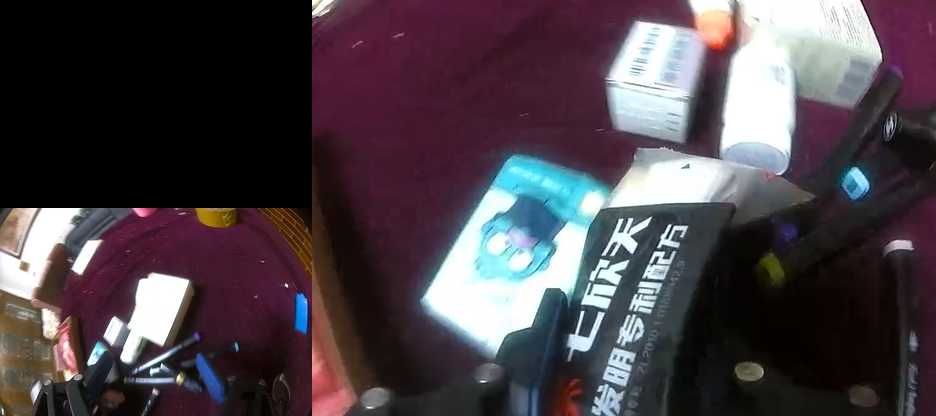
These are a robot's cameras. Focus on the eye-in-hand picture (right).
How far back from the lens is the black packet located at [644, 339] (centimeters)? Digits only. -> 8.4
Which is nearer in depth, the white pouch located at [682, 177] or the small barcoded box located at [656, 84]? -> white pouch
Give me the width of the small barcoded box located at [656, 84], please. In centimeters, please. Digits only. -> 3.9
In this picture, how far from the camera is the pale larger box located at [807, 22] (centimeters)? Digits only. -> 15.8
